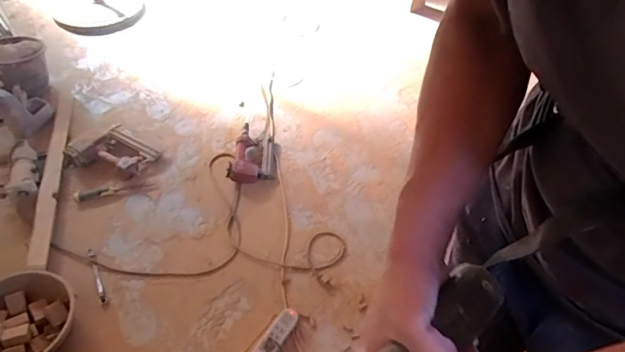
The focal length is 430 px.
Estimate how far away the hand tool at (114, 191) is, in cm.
149.2
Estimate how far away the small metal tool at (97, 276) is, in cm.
130.1
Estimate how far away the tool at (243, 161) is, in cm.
161.8
